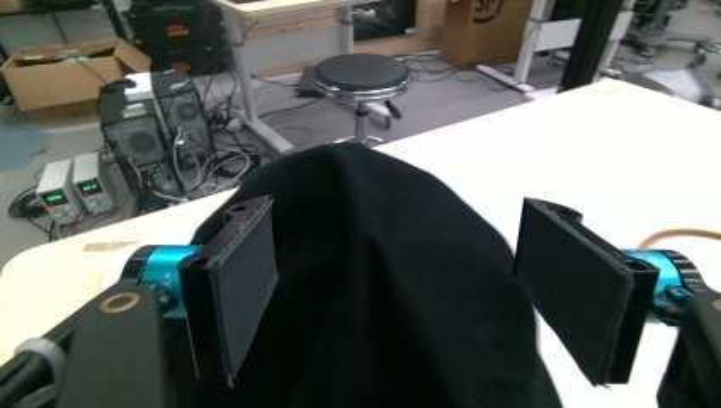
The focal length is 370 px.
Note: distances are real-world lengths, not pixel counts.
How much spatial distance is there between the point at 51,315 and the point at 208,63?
241.8 centimetres

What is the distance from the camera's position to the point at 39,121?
1.949m

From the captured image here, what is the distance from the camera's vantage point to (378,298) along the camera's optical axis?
0.365 ft

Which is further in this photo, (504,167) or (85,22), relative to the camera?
(85,22)

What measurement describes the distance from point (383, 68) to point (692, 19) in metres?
3.618

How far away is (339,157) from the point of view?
135 mm

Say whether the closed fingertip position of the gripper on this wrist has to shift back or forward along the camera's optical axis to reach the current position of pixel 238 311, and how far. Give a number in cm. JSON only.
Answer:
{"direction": "back", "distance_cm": 3.7}

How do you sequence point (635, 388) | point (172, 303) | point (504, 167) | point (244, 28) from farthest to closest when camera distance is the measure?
point (244, 28) → point (504, 167) → point (635, 388) → point (172, 303)

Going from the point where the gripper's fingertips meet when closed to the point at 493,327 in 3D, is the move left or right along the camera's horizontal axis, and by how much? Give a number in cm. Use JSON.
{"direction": "right", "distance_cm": 3.9}

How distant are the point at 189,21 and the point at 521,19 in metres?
2.125

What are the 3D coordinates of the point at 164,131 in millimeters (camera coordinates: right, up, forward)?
(-710, 261, 1326)

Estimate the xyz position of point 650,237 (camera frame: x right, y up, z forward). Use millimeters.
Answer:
(281, -32, 355)

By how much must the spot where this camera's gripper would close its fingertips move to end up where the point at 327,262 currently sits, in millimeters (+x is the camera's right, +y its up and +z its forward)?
(-21, -13, 13)

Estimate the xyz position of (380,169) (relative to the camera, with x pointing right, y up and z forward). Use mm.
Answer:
(8, 14, 147)

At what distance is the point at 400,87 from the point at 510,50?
6.143ft

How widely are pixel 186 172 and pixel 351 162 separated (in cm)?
151.0

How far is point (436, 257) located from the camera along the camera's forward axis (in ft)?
0.453

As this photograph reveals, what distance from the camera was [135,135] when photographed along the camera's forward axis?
123.9 centimetres

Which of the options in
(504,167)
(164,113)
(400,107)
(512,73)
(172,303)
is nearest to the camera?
(172,303)

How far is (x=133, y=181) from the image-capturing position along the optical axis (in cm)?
128.9

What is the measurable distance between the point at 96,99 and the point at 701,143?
250.3 cm

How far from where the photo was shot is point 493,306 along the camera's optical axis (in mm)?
139

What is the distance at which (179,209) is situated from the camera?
0.408m

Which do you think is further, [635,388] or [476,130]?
[476,130]

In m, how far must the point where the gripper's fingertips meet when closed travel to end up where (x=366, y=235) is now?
0.008

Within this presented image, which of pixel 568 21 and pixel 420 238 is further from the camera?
pixel 568 21

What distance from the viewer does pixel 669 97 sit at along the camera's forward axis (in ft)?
2.147
